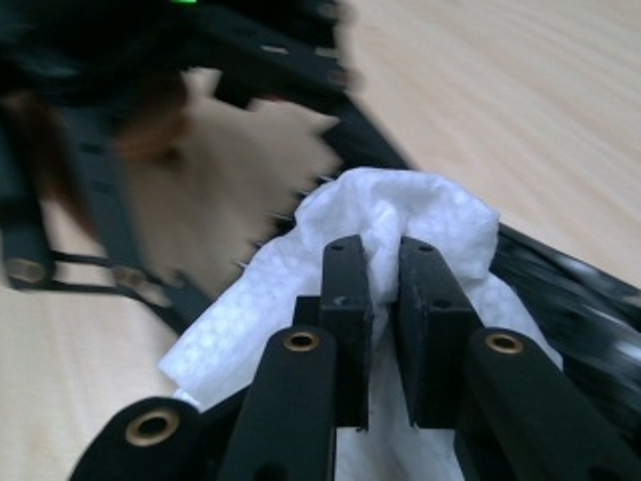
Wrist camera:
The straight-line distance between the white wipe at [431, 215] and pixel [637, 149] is 15.5 cm.
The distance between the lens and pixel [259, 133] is 21.4 cm.
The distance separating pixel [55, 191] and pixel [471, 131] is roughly 16.8 cm.
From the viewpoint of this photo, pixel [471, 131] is 20.1 cm away.
